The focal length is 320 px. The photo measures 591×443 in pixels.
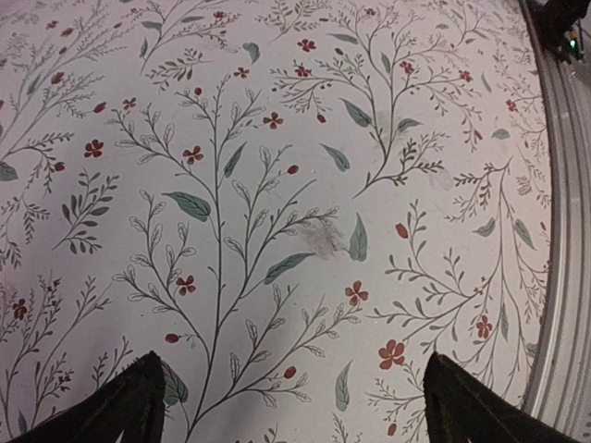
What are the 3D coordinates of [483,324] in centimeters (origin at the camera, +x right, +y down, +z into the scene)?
(13.6, 7.5, 19.3)

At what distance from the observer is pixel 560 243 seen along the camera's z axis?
225mm

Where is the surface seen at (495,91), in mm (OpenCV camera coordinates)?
(216, -139, 273)

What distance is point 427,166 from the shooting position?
0.742 ft

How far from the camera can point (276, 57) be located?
241 mm

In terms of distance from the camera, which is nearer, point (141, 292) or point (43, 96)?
point (141, 292)

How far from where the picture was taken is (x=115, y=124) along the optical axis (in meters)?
0.20

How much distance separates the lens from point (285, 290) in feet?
0.60

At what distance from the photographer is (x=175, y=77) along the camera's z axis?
222 mm

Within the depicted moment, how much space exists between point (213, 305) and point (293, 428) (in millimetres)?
88

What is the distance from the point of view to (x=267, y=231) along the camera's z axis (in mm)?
194

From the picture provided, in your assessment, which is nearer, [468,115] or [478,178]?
[478,178]

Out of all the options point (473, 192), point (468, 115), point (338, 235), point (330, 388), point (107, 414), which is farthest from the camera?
point (468, 115)

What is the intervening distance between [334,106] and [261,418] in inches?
8.70

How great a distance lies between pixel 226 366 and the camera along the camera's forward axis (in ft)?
0.54

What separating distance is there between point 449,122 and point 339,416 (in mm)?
245

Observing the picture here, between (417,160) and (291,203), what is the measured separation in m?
0.10

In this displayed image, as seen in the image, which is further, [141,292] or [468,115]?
[468,115]

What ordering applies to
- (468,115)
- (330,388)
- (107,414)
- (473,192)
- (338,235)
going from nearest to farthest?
(107,414), (330,388), (338,235), (473,192), (468,115)

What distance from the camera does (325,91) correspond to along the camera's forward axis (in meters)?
0.23

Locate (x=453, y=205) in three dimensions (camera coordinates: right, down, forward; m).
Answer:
(0.120, -0.012, 0.218)

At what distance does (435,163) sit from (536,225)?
11.8cm

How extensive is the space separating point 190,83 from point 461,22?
1.116 feet
